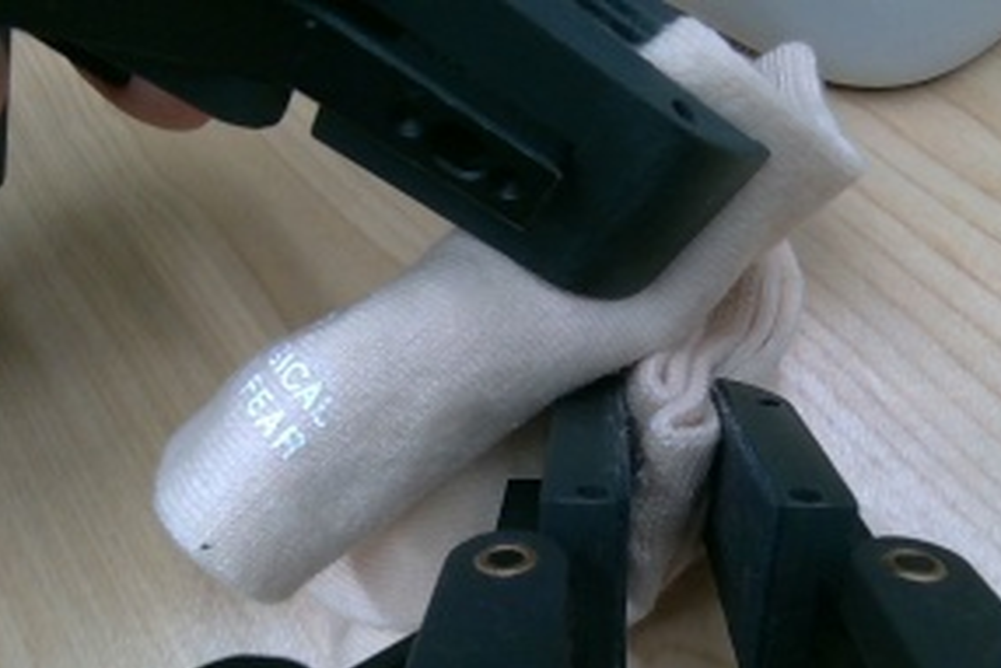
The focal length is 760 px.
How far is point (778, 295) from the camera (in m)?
0.102
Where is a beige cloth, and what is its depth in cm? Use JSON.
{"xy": [341, 431], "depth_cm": 7.8}
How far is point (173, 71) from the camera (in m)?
0.062
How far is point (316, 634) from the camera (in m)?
0.111
